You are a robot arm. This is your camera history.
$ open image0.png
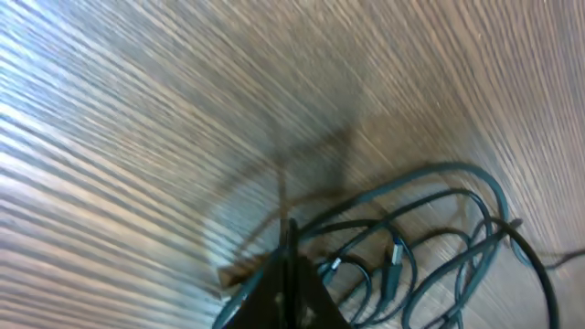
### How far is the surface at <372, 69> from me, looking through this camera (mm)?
120

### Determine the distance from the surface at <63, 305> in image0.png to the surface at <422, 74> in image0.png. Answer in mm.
191

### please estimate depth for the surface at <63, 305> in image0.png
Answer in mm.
133

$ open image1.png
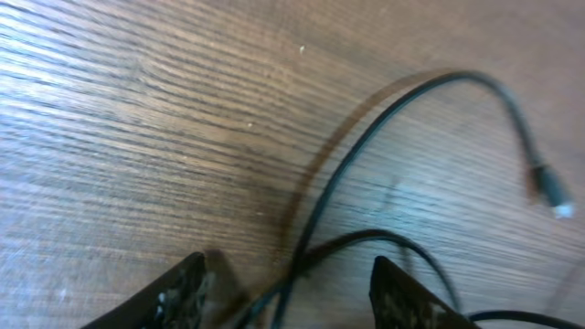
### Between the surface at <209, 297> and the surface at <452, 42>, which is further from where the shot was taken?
surface at <452, 42>

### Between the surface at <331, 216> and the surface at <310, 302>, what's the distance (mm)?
36

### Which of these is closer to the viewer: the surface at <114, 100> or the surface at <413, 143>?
surface at <114, 100>

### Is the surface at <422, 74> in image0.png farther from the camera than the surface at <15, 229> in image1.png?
Yep.

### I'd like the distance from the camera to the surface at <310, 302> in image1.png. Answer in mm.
119

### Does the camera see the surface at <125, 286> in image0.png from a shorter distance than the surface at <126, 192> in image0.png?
Nope.

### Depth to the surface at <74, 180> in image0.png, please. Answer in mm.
107

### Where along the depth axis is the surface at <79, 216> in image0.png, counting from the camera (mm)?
114

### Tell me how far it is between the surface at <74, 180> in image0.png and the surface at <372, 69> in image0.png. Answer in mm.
121

